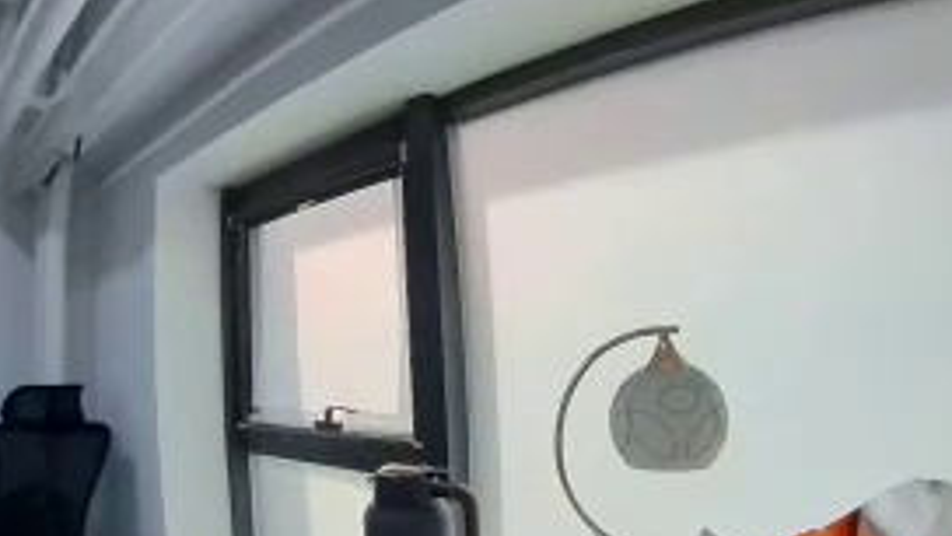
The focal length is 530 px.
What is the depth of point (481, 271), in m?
1.277
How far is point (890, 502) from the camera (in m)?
0.154
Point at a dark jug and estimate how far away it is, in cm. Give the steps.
Location: (404, 523)
Opposite edges: (365, 514), (477, 514)
Size in the image = 477 - 365 = 112 px
Physical size ≈ 16.4 cm
Depth = focal length × physical size / size in the image = 530 × 16.4 / 112 = 77.6 cm
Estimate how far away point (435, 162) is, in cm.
125.6
